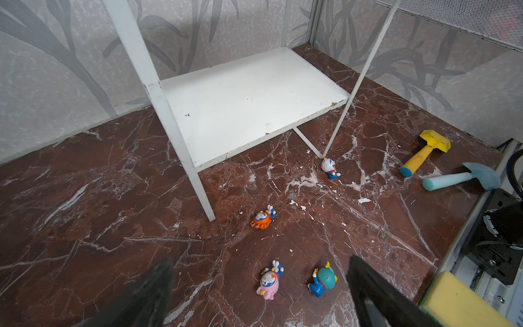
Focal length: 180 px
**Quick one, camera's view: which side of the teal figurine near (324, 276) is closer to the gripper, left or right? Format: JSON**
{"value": "left"}

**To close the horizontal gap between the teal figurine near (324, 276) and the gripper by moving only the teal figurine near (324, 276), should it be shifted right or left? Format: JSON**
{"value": "left"}

